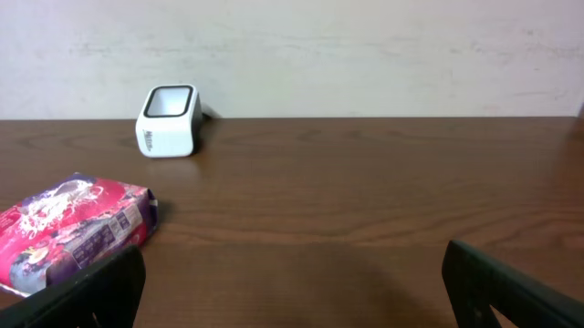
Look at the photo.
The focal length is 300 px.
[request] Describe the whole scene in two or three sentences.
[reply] A brown wood-grain surface stands against a pale wall, with a shiny pink printed packet on the left and a small white device with a dark-framed square face behind it. Most of the surface to the right is empty. Two black gripper fingers reach in from the lower corners of the view.
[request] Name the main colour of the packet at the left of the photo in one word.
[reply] Pink
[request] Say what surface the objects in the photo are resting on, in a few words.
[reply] A brown wooden tabletop
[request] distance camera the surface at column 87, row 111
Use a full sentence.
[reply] Measured from the camera, the surface at column 87, row 111 is 62.0 centimetres away.
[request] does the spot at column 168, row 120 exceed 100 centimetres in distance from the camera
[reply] Nope.
